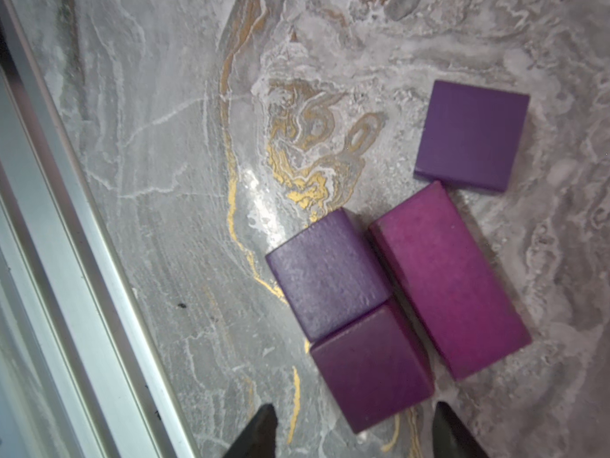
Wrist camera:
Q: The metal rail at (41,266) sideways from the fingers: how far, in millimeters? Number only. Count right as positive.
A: -154
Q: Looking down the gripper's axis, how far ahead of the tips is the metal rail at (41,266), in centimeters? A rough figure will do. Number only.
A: 6
